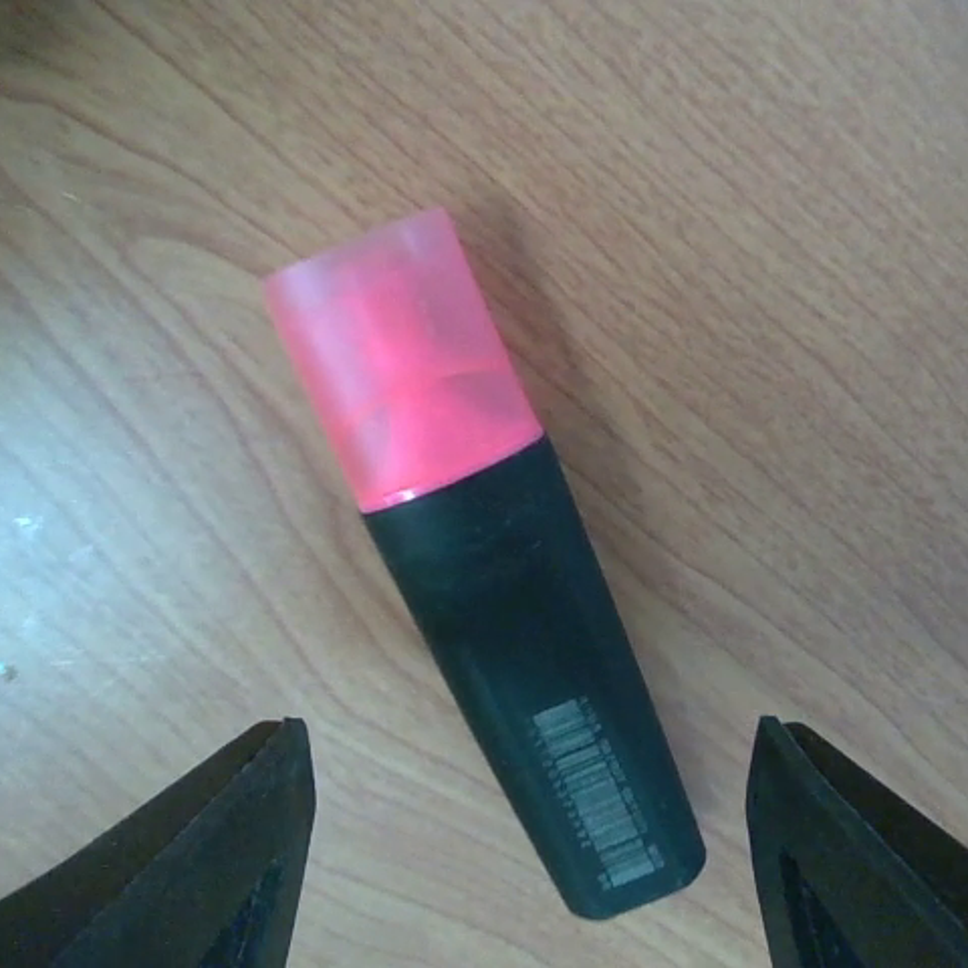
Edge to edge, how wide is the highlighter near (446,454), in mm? around 26 mm
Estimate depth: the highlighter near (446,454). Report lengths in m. around 0.101 m
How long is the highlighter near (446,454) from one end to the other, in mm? around 103 mm
